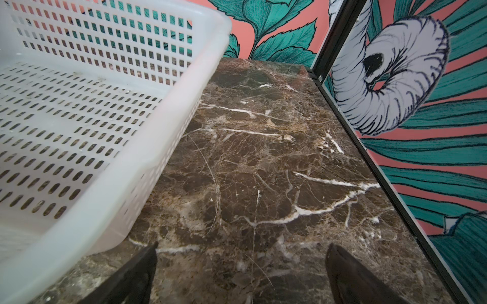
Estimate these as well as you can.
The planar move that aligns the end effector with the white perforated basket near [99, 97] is 19.5 cm left and 5.1 cm up.
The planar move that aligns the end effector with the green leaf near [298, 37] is 12.3 cm right and 13.9 cm up.
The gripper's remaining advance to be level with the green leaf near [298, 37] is 38.6 cm.
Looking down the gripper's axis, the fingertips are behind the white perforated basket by 17.6 cm.
